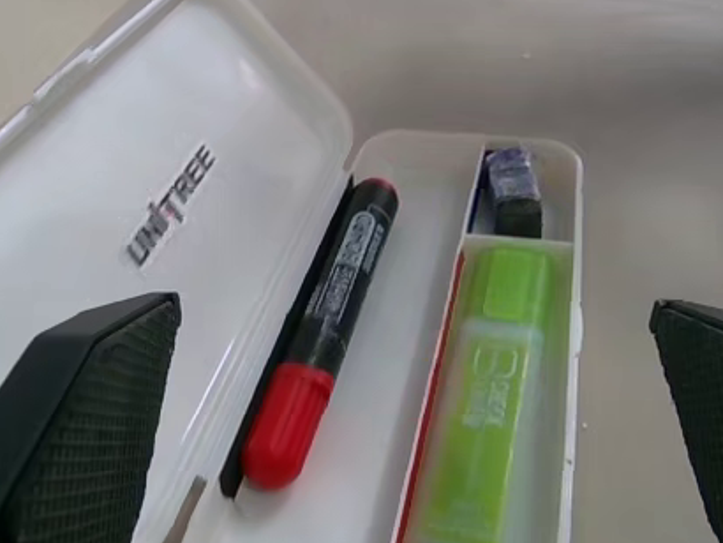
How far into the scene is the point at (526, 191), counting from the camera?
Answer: approximately 25.0 cm
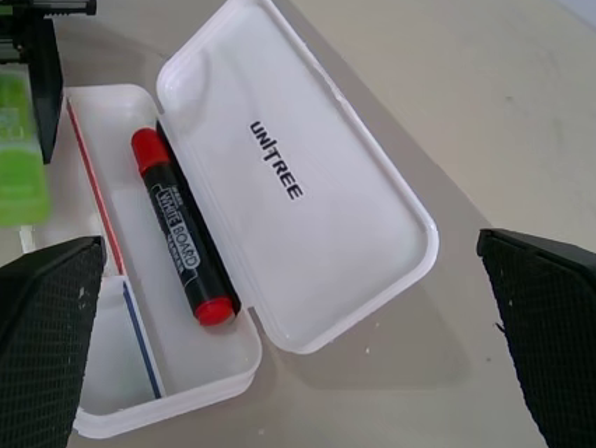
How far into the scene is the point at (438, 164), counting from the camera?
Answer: approximately 38.1 cm
